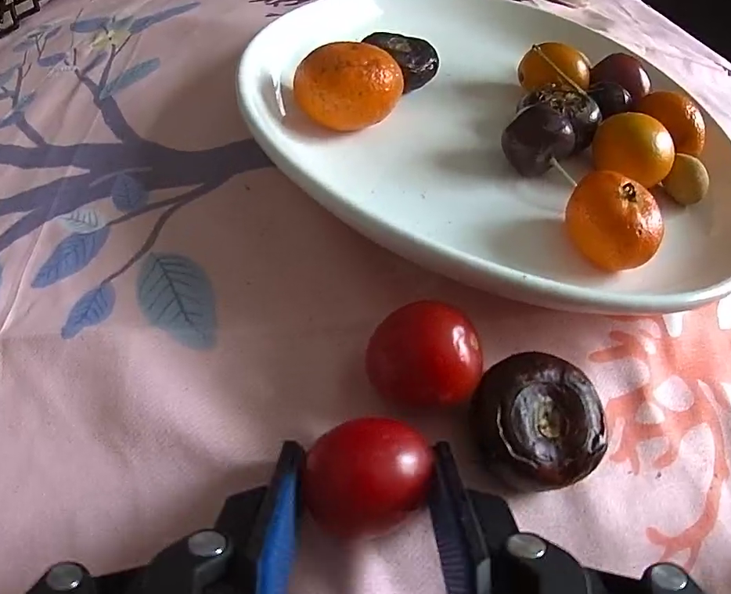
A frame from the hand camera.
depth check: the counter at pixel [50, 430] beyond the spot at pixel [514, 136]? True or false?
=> false
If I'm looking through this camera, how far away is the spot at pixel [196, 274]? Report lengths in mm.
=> 159
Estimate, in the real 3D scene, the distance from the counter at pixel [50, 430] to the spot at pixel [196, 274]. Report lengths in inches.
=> 2.9
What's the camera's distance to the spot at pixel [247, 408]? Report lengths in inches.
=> 5.2
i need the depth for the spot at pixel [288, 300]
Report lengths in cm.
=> 15.6
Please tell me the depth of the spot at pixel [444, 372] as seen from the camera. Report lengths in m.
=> 0.119
